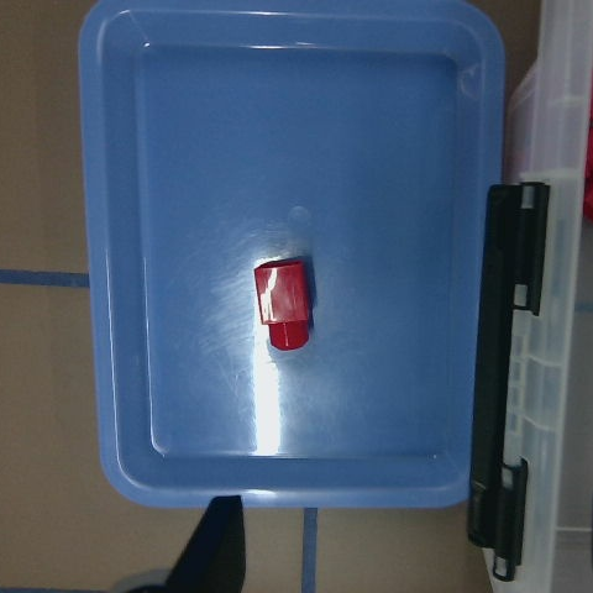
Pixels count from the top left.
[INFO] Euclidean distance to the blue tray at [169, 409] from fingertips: 11.4 in
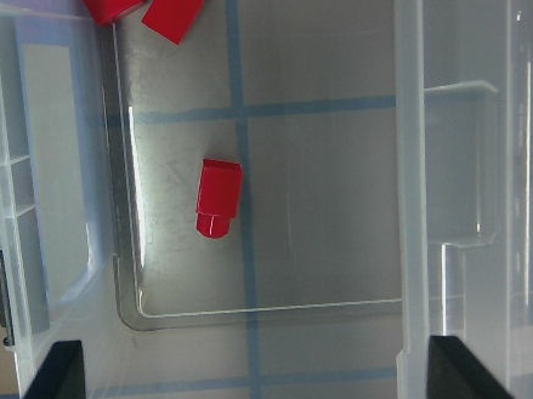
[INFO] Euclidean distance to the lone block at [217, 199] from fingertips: 10.1 in
